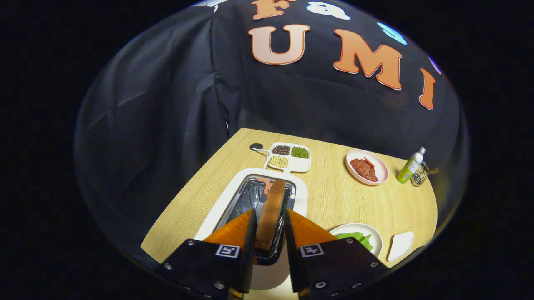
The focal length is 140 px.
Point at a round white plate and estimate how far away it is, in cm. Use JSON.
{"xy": [353, 227], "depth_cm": 24.5}
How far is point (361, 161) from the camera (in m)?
0.442
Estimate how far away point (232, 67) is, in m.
0.622
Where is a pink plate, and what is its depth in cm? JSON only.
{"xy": [356, 153], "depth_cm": 49.4}
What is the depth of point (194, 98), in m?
0.620
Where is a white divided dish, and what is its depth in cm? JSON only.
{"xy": [299, 165], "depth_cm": 44.3}
